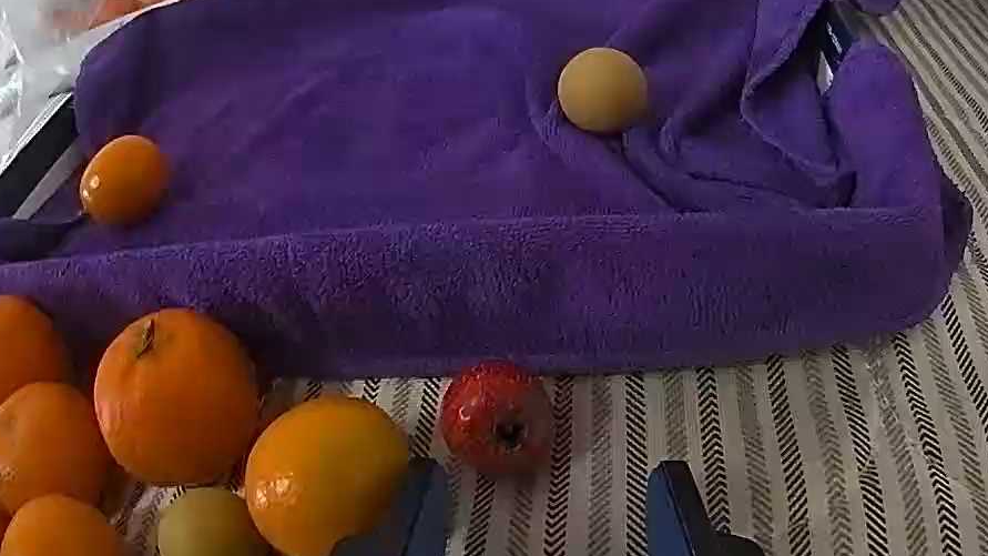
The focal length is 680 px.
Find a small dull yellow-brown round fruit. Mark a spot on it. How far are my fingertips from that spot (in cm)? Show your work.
Where the fingertips would meet: pixel (551, 492), depth ≈ 12.9 cm
Small dull yellow-brown round fruit: pixel (602, 88), depth ≈ 18.9 cm
Ahead = object depth - fingertip depth = 18.9 - 12.9 = 6.0 cm
Right of the fingertips ≈ 1.5 cm
Down from the fingertips ≈ -9.9 cm
Total distance = √(ahead² + right² + down²) = √(6.0² + 1.5² + (-9.9)²) = 11.7 cm
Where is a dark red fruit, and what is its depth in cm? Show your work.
Pixel: (498, 408)
Edges: (440, 418), (552, 418)
Size in pixels = 552 - 440 = 112 px
Real size ≈ 2.2 cm
Distance from the camera = focal length · real size / size in pixels = 680 · 2.2 / 112 = 13.4 cm
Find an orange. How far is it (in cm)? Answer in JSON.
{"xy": [325, 473], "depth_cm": 11.8}
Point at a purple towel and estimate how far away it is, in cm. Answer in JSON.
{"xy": [387, 198], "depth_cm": 20.1}
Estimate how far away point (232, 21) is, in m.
0.299
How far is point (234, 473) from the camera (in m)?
0.147
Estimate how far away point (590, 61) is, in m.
0.191
